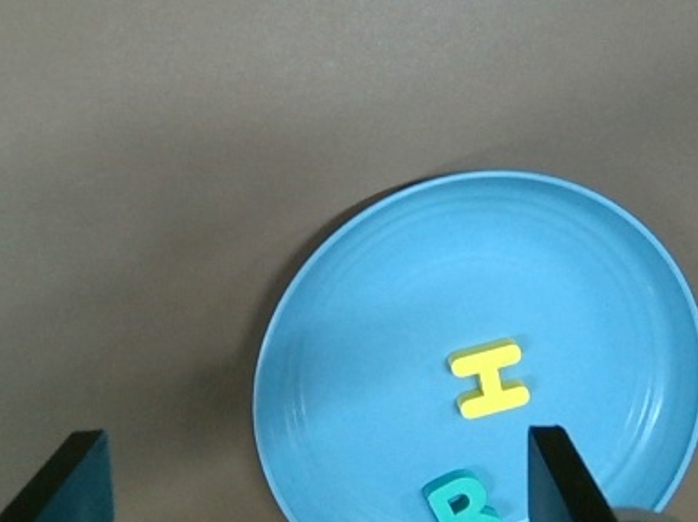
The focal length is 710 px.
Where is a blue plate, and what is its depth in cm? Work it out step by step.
Position in the image: (364, 360)
Edge pixels: (282, 511), (669, 255)
Size in the image = sqrt((669 - 282)^2 + (511 - 255)^2) = 464 px
Physical size: about 19.7 cm
Depth = focal length * physical size / size in the image = 710 * 19.7 / 464 = 30.1 cm
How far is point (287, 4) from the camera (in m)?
0.29
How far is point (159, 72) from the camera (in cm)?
29.3
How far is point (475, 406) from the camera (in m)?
0.31
